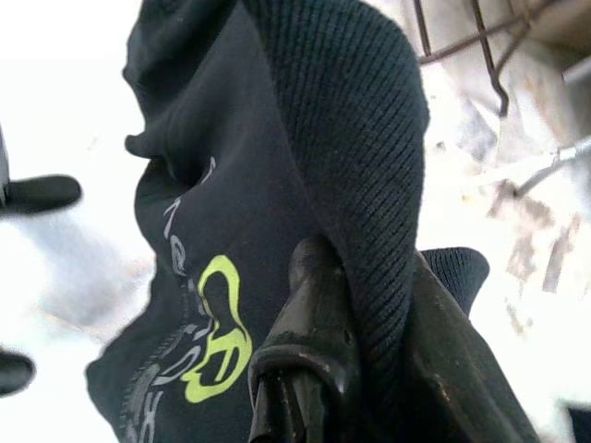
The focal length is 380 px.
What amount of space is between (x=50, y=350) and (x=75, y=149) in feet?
1.240

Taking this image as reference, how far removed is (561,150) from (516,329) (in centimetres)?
52.4

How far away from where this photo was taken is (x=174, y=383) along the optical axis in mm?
170

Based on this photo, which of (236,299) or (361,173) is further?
(236,299)

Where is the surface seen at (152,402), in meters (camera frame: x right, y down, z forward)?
(-0.068, 0.089, 0.176)

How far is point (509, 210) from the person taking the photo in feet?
3.802

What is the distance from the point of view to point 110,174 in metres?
0.750

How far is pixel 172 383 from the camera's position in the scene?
172 mm

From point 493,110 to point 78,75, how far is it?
1.217m

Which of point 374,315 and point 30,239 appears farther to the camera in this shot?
point 30,239

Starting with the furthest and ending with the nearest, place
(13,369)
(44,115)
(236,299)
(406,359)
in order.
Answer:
(44,115) > (13,369) > (236,299) > (406,359)

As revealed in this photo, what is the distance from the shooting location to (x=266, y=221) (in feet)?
0.377

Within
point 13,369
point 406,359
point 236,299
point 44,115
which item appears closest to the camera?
point 406,359

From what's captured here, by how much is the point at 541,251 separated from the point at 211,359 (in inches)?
51.39

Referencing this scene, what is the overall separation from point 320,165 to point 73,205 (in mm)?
775

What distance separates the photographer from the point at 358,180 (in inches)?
2.37

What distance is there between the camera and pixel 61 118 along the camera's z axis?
744 millimetres

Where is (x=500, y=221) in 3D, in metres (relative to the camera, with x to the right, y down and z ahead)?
(0.626, 0.011, 1.132)

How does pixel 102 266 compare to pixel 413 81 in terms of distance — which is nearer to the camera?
pixel 413 81

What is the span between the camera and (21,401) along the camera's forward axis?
612mm

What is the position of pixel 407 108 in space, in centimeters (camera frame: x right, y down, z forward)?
(1.8, -1.7, 5.9)

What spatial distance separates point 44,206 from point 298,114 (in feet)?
2.504

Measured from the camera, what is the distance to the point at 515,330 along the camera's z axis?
1.053 meters
